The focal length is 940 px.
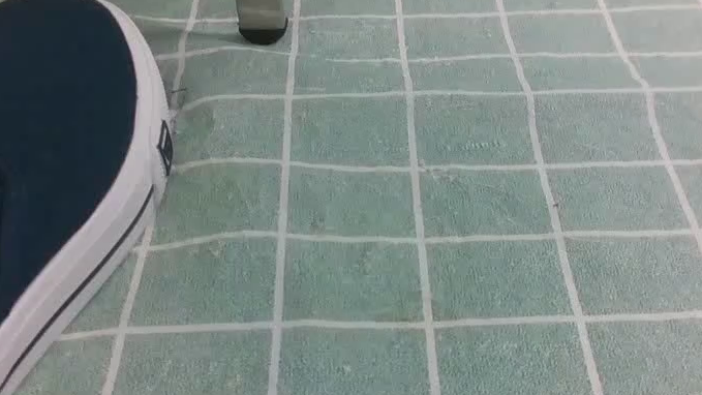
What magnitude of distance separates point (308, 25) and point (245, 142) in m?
0.10

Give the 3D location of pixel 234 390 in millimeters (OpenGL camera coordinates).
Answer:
(-34, -57, -274)

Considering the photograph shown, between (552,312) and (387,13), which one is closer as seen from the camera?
(552,312)

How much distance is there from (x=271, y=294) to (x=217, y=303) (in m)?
0.02

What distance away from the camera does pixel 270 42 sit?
0.43 metres

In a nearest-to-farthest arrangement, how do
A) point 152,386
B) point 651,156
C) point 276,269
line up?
point 152,386 → point 276,269 → point 651,156

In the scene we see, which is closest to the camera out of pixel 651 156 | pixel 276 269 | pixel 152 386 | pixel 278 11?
pixel 152 386

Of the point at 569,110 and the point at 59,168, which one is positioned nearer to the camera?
the point at 59,168

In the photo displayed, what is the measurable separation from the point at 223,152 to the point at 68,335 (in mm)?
103

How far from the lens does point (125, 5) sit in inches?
18.23

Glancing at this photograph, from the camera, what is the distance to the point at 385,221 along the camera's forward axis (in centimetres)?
33.3

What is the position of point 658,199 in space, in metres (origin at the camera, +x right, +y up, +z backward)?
(0.113, 0.000, -0.341)

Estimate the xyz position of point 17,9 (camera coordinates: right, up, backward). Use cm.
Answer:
(-12.0, 6.7, -35.2)

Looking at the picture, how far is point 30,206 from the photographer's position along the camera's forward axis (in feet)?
0.94

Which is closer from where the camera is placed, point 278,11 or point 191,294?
point 191,294

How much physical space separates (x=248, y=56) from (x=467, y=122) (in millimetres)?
105

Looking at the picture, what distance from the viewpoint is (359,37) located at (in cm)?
43.5

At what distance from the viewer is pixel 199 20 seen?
0.45 m

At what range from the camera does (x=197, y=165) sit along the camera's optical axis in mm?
359

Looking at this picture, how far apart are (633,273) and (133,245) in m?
0.17

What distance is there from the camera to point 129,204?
1.046ft

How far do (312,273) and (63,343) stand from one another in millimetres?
81

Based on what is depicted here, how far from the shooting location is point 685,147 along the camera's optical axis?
0.37m
